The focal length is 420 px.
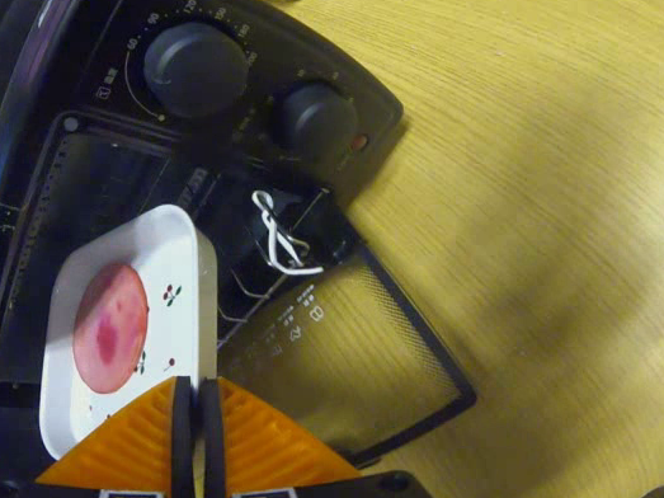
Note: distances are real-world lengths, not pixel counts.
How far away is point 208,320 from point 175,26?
0.123 meters

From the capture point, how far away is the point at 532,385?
0.181 meters

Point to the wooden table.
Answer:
[560,156]

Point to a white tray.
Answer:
(177, 243)

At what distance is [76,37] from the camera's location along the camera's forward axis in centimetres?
9.5

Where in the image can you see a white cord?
[278, 235]

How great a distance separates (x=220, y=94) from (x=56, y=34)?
0.061 meters

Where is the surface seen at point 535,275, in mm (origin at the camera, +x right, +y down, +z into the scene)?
(103, 17, 190)

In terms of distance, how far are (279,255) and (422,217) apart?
8.5 centimetres

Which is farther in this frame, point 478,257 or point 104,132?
point 478,257

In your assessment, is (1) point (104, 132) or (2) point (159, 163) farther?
(2) point (159, 163)

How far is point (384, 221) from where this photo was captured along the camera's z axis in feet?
0.826

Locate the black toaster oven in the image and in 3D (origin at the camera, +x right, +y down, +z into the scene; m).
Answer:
(122, 12), at (-0.060, -0.086, 0.097)

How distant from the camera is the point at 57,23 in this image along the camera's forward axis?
3.50 inches

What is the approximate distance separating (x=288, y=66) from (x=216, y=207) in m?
0.084

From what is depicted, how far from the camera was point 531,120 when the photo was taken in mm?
193

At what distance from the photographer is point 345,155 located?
207 millimetres

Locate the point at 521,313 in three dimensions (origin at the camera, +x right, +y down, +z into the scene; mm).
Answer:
(98, 38, 192)

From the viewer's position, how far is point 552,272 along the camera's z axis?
0.604ft

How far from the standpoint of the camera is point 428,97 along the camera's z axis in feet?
0.770

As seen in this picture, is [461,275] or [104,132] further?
[461,275]
